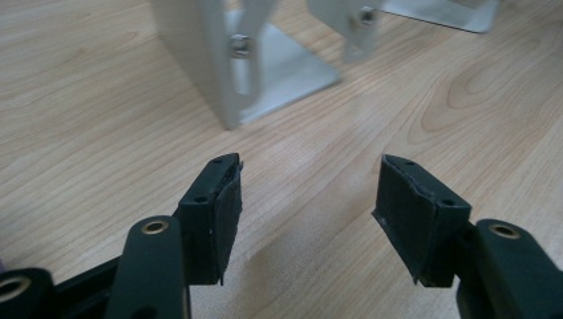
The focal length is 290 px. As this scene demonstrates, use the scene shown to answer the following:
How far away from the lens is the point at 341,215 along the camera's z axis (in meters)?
0.129

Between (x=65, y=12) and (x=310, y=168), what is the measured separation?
10.99 inches

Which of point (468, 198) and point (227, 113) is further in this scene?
point (227, 113)

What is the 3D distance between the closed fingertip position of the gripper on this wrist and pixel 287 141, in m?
0.049

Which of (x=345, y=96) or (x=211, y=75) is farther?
(x=345, y=96)

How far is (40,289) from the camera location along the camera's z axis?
51mm

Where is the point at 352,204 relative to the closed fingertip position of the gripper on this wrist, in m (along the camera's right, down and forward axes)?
(0.023, 0.018, 0.021)

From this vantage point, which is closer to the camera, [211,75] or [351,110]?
[211,75]

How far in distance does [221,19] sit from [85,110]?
0.109 m

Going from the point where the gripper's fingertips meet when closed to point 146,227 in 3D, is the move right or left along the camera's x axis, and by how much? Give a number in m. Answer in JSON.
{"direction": "left", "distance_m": 0.041}

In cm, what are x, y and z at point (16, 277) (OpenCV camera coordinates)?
(-4.9, 2.2, 5.3)

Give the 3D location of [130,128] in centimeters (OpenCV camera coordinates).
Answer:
(-8.7, -1.8, 16.6)

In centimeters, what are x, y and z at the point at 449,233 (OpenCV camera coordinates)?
(4.0, 1.8, 6.9)

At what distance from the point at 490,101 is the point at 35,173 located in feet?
0.859

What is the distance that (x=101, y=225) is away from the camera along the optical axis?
0.416 ft

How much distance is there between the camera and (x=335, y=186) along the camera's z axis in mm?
139

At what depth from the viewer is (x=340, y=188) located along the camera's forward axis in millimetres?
139

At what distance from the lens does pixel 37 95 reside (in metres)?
0.186

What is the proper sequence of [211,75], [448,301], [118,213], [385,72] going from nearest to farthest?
[448,301]
[118,213]
[211,75]
[385,72]

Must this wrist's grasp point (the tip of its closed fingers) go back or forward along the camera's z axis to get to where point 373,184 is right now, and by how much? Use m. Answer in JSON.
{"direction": "forward", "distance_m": 0.028}

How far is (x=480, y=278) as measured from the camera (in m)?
0.061

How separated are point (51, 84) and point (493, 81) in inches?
11.73

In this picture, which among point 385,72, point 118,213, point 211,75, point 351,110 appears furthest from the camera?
point 385,72

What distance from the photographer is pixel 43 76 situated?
19.9cm

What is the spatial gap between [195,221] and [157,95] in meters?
0.141

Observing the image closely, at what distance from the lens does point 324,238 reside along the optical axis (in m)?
0.122

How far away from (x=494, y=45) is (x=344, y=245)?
210 mm
